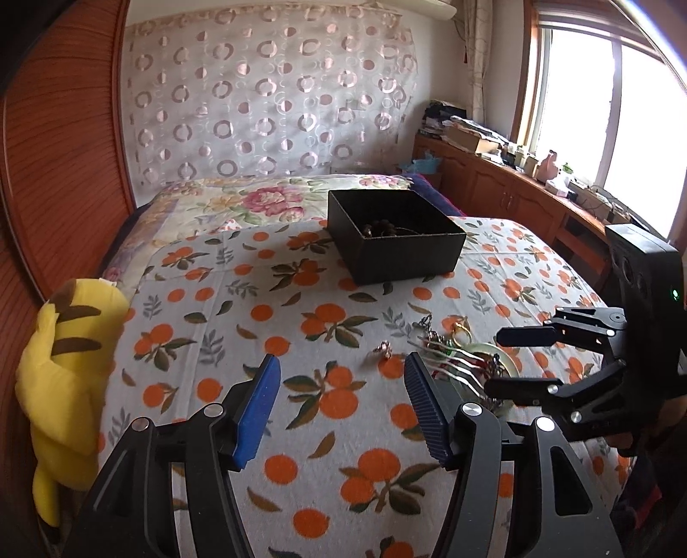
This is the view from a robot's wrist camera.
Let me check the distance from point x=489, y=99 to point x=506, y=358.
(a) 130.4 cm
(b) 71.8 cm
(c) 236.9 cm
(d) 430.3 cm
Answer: (c) 236.9 cm
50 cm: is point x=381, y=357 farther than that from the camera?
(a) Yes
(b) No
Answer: (b) No
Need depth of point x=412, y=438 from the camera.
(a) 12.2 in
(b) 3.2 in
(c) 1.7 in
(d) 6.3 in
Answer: (d) 6.3 in
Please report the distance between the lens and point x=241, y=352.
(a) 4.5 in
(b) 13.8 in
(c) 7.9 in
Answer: (c) 7.9 in
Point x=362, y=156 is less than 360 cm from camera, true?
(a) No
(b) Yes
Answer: (b) Yes
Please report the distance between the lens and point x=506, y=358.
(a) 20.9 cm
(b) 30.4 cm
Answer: (a) 20.9 cm
